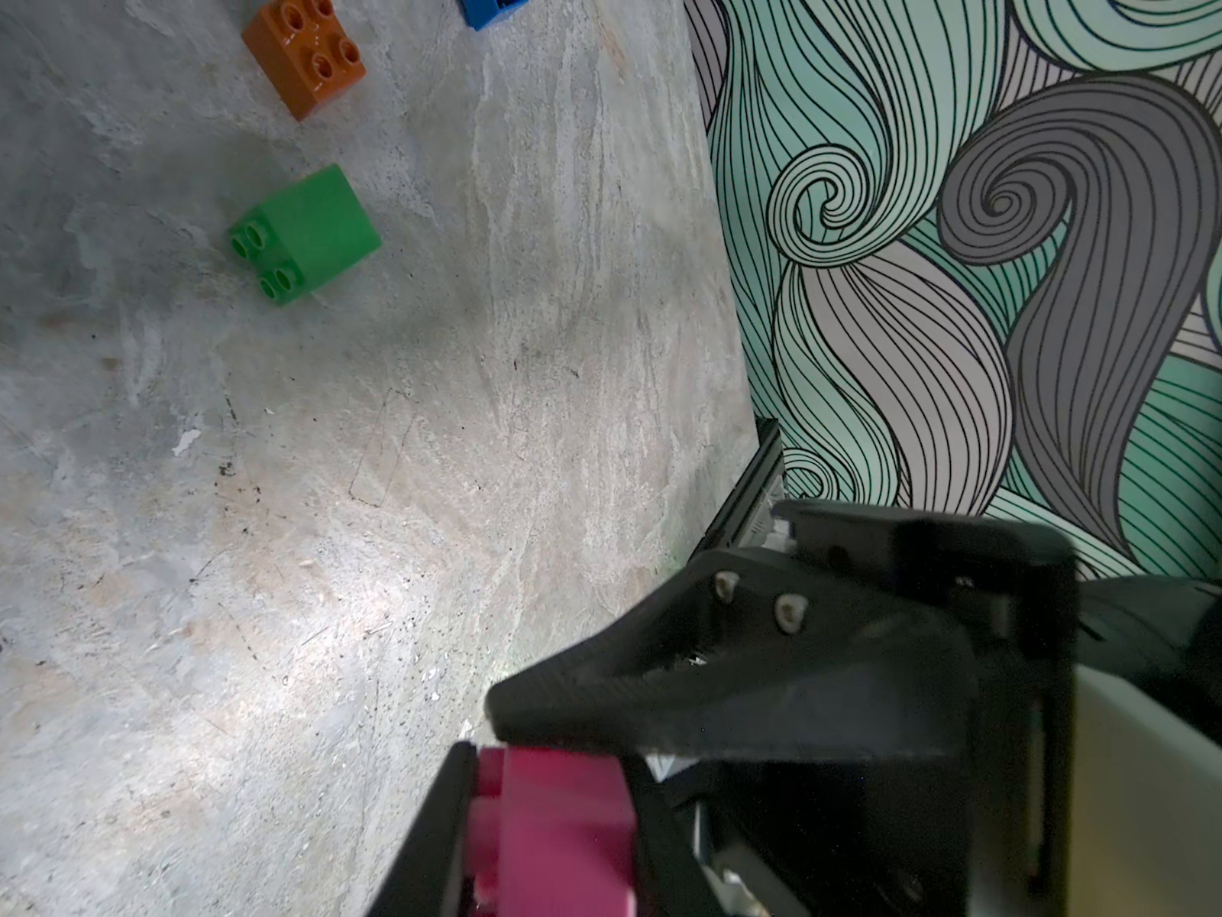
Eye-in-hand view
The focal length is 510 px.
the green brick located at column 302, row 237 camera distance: 20 centimeters
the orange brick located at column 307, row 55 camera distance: 21 centimeters
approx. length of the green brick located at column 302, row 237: 5 centimeters
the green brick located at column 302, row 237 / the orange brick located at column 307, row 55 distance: 8 centimeters
